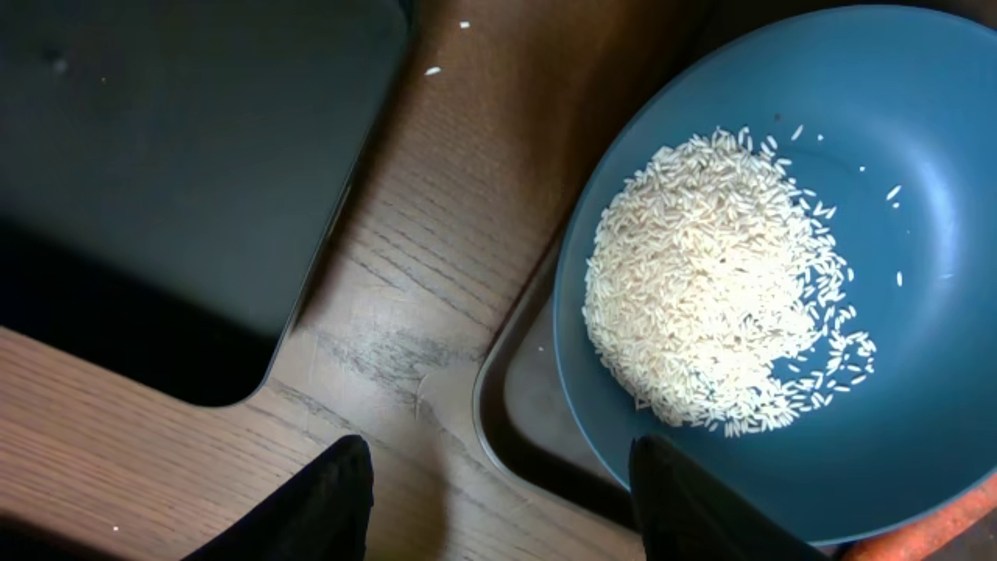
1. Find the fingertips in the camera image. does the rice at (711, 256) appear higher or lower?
Higher.
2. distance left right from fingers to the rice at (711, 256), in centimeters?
9cm right.
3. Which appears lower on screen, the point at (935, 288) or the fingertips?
The fingertips.
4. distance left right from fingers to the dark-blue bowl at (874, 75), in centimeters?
14cm right.
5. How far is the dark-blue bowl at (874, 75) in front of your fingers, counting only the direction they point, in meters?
0.13m.
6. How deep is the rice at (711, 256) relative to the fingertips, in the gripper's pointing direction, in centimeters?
13cm.
